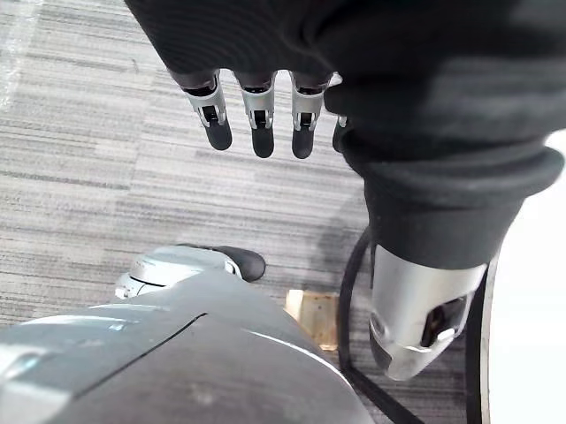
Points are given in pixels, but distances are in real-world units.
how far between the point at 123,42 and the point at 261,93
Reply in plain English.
The distance is about 67.5 centimeters.
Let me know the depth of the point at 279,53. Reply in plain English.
8.2 centimeters, roughly.
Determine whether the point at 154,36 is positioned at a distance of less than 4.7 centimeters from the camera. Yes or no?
no
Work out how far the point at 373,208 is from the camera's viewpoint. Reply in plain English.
7.1 centimeters.
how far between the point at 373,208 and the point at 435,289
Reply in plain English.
My estimate is 2.7 centimeters.
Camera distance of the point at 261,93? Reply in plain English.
Maybe 15.0 centimeters.
